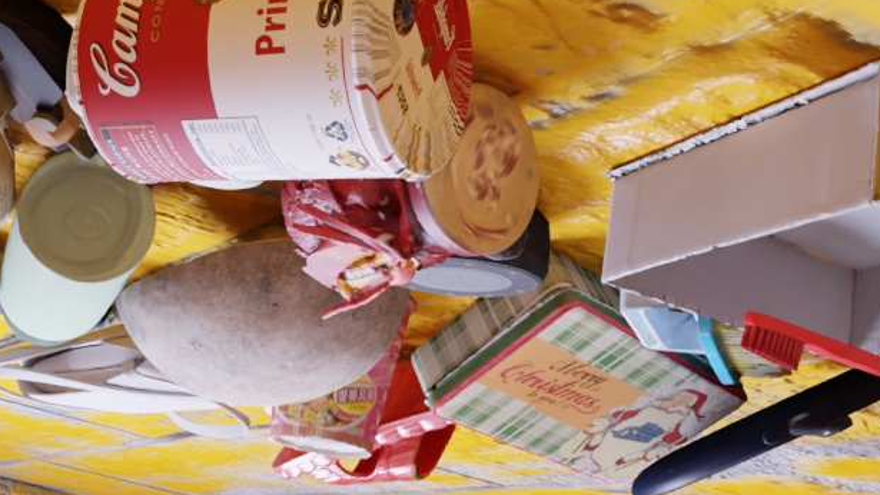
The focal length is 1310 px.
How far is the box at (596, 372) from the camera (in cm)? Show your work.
Opposite edges: (411, 357), (745, 397)
Real span across the view ≈ 20.6 cm
Span in the image = √((745 - 411)² + (397 - 357)²) = 336 px
Distance from the camera = focal length · real span / span in the image = 1310 · 20.6 / 336 = 80.3 cm
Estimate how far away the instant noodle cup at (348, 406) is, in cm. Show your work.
Opposite edges: (269, 424), (411, 312)
Real span across the view ≈ 12.3 cm
Span in the image = √((411 - 269)² + (424 - 312)²) = 181 px
Distance from the camera = focal length · real span / span in the image = 1310 · 12.3 / 181 = 89.0 cm
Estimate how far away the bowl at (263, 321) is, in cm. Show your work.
Opposite edges: (140, 278), (367, 373)
Real span across the view ≈ 14.4 cm
Span in the image = √((367 - 140)² + (373 - 278)²) = 246 px
Distance from the camera = focal length · real span / span in the image = 1310 · 14.4 / 246 = 76.7 cm
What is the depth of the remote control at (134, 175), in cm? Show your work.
Opposite edges: (71, 47), (244, 191)
Real span across the view ≈ 9.4 cm
Span in the image = √((244 - 71)² + (191 - 47)²) = 225 px
Distance from the camera = focal length · real span / span in the image = 1310 · 9.4 / 225 = 54.7 cm
